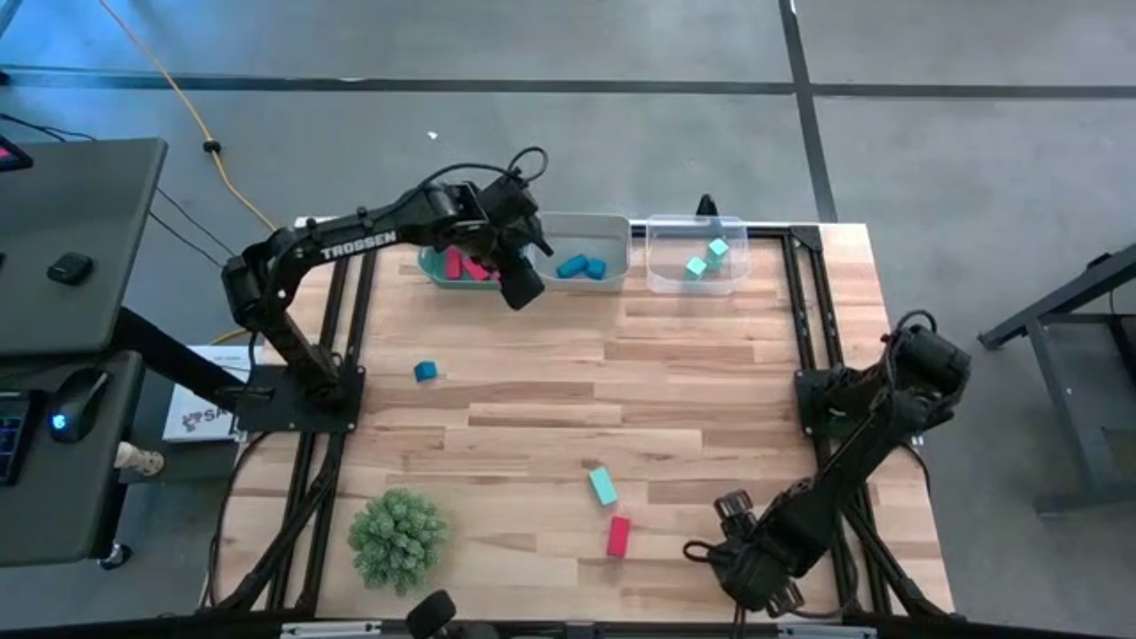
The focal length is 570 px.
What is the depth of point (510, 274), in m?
0.876
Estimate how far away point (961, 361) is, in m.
0.643
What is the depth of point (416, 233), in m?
0.725
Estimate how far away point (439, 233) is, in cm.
73.2
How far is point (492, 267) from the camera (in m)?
0.877
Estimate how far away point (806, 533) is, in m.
0.683
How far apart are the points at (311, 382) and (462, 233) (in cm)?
36.9
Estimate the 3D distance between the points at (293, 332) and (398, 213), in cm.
23.3
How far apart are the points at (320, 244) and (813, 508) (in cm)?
67.0
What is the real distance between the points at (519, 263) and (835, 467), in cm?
51.9
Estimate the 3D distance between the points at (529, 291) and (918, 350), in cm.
51.1
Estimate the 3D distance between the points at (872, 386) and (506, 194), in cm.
58.1
